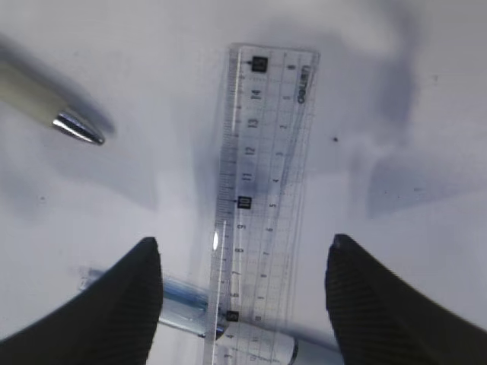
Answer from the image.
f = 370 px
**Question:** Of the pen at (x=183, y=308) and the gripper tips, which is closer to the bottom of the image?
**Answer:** the pen at (x=183, y=308)

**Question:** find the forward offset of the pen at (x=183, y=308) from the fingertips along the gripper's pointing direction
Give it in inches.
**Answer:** ~0.8 inches

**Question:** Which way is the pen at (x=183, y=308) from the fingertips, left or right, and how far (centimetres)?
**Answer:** left: 2.4 centimetres

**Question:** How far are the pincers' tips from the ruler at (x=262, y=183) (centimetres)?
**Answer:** ~2.8 centimetres

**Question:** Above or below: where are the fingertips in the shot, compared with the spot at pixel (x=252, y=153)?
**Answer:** below

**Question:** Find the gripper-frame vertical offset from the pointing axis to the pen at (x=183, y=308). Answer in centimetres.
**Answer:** down: 4.6 centimetres

